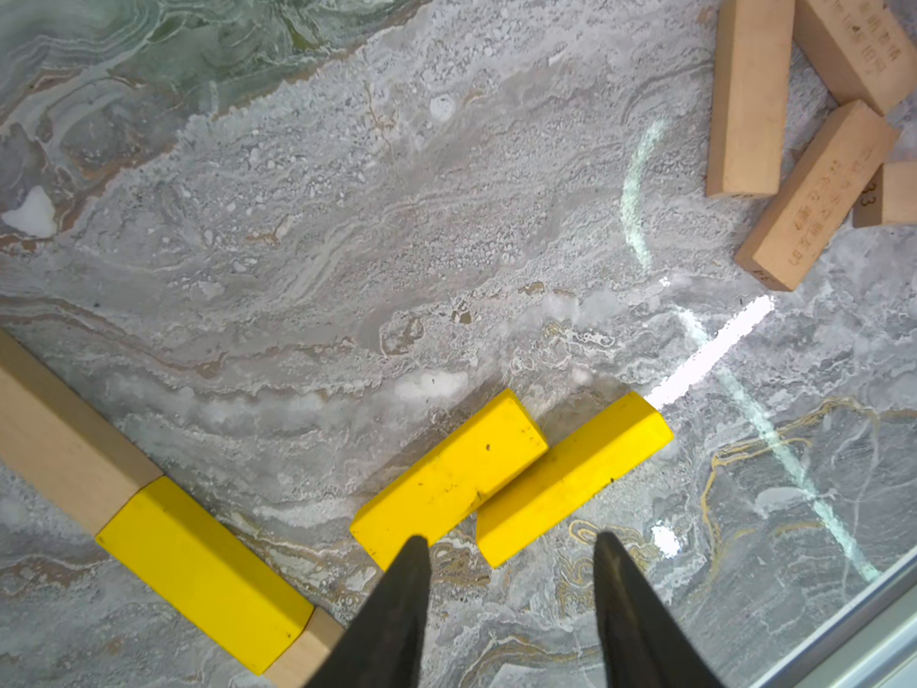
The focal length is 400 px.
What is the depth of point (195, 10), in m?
0.161
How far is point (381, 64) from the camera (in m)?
0.167
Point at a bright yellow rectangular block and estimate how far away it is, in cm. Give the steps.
Location: (163, 536)
Opposite edges: (126, 504), (290, 644)
Size in the image = sqrt((290 - 126)**2 + (644 - 504)**2) = 216 px
Physical size ~ 9.0 cm
Depth = focal length * physical size / size in the image = 400 * 9.0 / 216 = 16.7 cm
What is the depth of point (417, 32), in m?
0.167
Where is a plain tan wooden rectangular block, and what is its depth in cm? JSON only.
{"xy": [756, 15], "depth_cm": 15.9}
